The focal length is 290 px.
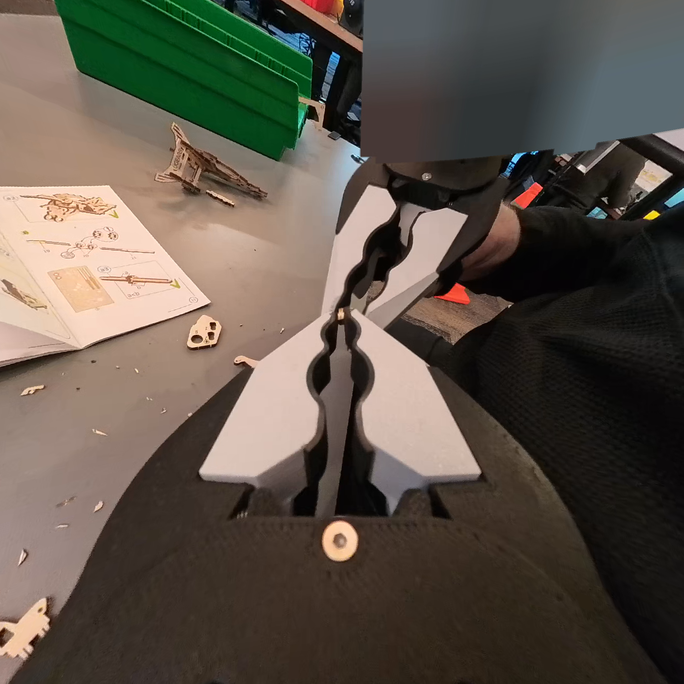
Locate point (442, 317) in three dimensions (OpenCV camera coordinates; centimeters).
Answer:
(58.3, -14.3, 166.2)

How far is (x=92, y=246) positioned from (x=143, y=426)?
0.158 meters

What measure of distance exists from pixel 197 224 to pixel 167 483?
0.961 ft

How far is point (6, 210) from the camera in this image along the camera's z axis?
8.40 inches

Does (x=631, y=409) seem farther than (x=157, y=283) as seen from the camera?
No

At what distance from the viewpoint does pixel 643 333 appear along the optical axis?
0.148m

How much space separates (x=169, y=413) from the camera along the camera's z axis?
18.0cm

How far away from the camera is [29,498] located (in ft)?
0.443

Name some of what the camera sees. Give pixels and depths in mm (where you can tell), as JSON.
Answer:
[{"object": "small wooden peg", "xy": [341, 314]}, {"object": "partly built wooden model", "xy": [182, 160], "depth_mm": 290}]

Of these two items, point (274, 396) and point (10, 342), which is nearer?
point (274, 396)

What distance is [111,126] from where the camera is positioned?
32.9cm

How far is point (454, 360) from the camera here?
0.781 ft

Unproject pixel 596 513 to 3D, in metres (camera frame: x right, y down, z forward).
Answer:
(0.106, 0.072, 0.119)

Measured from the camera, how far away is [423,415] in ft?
0.255

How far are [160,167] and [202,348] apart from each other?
0.811 feet

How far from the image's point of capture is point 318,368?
9.9 cm

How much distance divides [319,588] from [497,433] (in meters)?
0.054

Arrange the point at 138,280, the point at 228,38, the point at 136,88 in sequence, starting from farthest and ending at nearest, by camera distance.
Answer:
the point at 228,38 > the point at 136,88 > the point at 138,280
